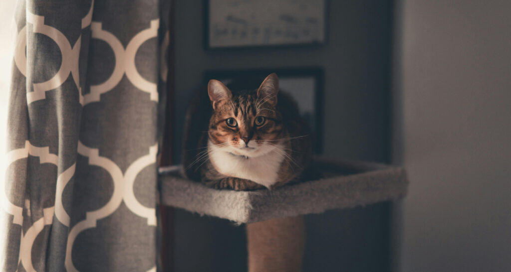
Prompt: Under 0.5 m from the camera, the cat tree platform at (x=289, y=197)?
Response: no

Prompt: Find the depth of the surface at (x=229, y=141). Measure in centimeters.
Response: Roughly 62.8 cm.

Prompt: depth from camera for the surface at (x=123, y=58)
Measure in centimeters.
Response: Somewhere near 75.0 cm.

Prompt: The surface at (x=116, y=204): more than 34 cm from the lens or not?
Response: yes

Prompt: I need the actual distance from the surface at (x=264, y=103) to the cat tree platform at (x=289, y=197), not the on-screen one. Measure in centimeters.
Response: Straight line: 17.7 cm.

